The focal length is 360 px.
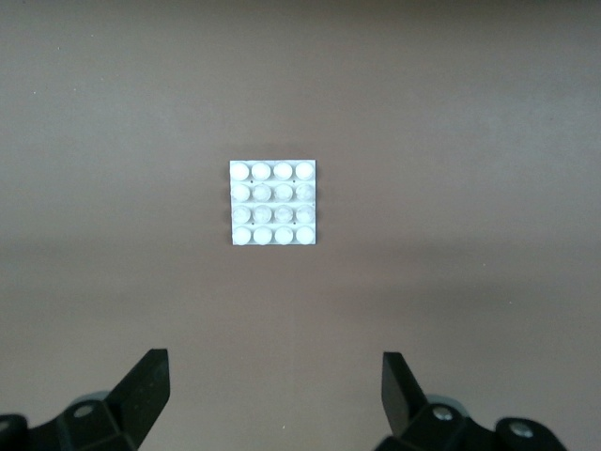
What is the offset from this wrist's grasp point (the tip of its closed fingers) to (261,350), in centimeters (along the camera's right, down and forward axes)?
(-5.6, 14.1, 42.4)

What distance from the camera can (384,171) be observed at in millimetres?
549

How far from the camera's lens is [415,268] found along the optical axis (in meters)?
0.57

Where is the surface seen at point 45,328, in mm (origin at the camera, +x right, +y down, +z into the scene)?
(-415, 164, 580)

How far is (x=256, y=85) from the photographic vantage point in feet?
1.74

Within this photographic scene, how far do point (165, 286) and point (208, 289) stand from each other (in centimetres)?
6.8

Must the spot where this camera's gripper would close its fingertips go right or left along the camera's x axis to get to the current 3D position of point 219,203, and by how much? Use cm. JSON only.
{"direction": "left", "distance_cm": 11.7}

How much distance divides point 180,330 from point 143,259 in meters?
0.13

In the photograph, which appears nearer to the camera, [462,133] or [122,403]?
[122,403]

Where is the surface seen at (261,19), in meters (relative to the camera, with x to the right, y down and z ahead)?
(-0.059, -0.297, 0.516)

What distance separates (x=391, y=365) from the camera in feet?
0.43

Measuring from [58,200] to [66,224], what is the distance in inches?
1.47

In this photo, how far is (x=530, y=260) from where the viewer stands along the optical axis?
569 mm

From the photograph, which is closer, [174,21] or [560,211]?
[174,21]

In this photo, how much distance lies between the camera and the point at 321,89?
1.743 feet

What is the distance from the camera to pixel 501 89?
533 mm

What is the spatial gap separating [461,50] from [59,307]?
0.73 m

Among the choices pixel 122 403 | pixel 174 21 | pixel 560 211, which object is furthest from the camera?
pixel 560 211

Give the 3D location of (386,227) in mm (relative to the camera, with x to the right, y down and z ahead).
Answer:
(129, 1, 561)

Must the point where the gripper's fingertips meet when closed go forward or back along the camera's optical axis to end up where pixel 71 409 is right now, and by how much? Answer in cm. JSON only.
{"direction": "back", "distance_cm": 2.6}

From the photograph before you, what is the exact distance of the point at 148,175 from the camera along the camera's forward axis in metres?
0.55

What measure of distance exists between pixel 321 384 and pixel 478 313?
11.01 inches

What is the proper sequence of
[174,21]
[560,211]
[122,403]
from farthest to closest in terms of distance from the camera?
[560,211] > [174,21] > [122,403]

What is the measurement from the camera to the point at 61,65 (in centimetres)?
52.3

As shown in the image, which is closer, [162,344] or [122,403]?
[122,403]

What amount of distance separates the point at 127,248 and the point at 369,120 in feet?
1.38

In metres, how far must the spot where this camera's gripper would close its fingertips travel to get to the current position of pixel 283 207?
0.39
